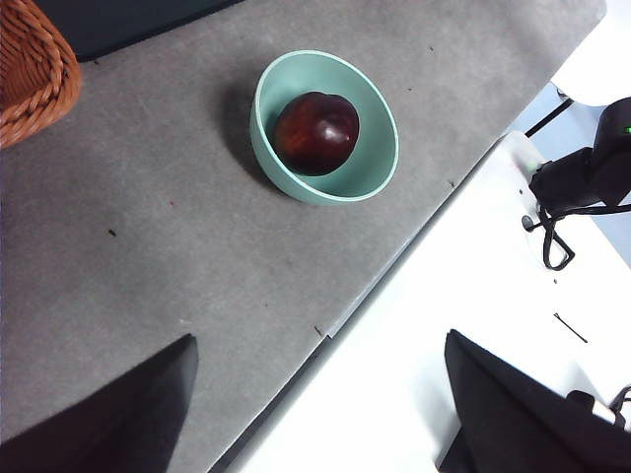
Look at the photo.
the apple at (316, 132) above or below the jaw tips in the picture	above
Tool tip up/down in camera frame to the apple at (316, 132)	up
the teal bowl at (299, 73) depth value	14 in
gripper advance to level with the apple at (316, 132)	9 in
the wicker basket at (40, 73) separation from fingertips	9 in
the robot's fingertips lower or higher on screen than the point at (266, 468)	higher
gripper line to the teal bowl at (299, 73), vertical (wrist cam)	up by 3 in
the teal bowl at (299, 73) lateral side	left
